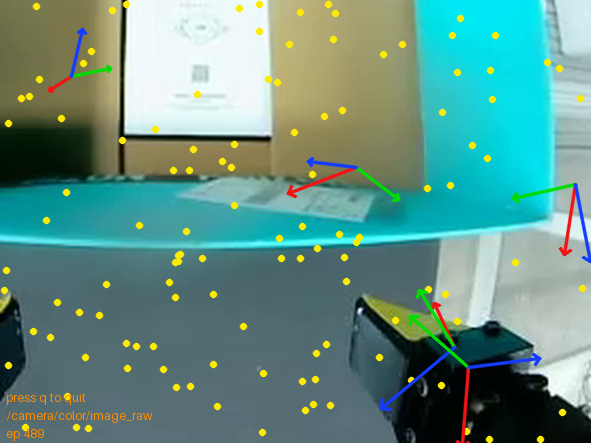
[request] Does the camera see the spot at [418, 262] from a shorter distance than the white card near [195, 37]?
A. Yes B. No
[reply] B.
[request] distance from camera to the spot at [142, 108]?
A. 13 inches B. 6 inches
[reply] A.
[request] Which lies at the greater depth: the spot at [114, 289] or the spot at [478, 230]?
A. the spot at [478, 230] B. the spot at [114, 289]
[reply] B.
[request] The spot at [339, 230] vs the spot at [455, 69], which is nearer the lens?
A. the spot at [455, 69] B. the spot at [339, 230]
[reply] B.
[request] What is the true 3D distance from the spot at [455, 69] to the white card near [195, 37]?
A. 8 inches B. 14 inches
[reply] A.
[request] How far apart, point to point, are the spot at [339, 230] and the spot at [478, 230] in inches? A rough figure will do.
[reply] 3 inches
